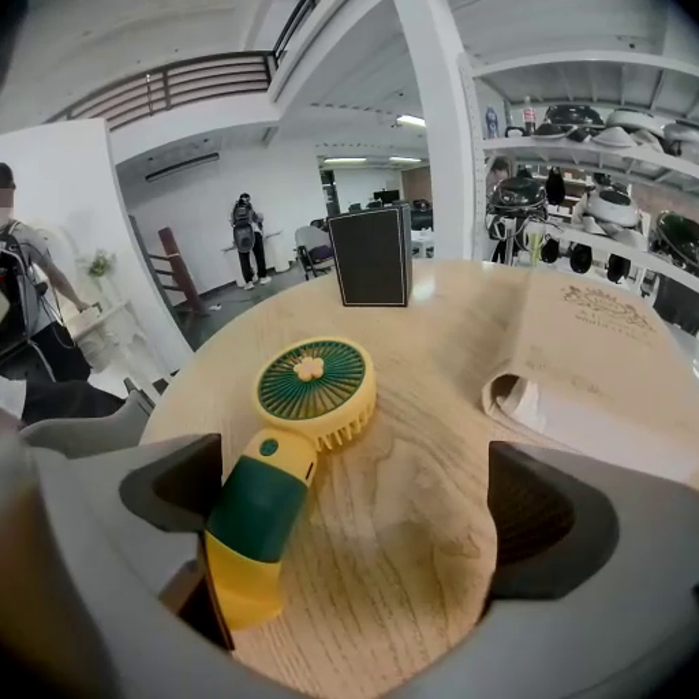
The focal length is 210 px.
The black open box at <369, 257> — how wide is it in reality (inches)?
3.6 inches.
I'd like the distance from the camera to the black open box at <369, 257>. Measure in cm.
22.9 centimeters.
